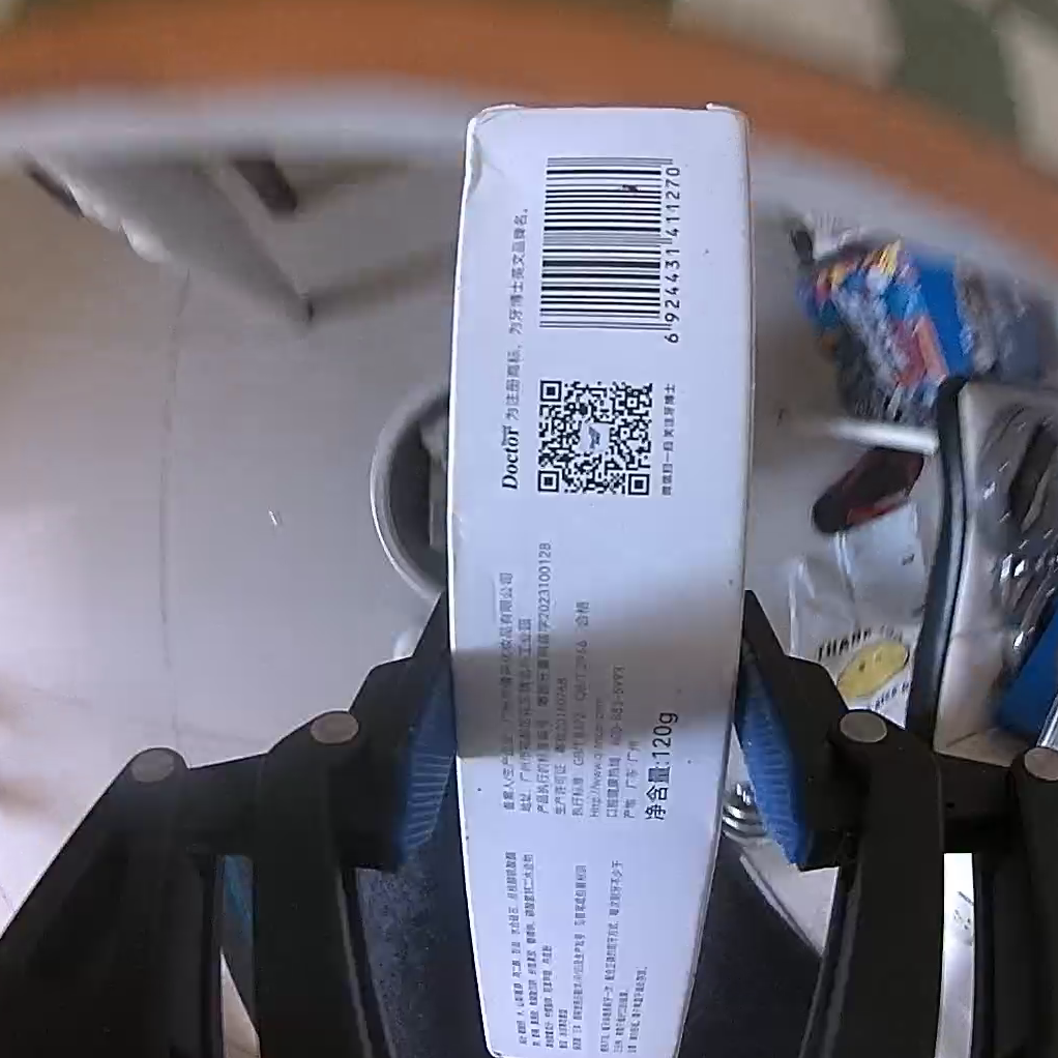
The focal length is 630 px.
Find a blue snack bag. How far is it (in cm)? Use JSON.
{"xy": [902, 328], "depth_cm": 76.3}
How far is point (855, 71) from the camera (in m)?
0.154
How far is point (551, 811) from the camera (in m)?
0.098
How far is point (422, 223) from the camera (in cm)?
82.7
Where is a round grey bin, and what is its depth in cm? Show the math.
Pixel: (410, 494)
Edges: (407, 583), (409, 397)
Size in pixels = √((409 − 407)² + (583 − 397)²) = 186 px
Actual size ≈ 17.5 cm
Distance from the camera = focal length × actual size / size in pixels = 630 × 17.5 / 186 = 59.3 cm
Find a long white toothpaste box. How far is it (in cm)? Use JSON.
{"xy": [601, 483], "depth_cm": 9.9}
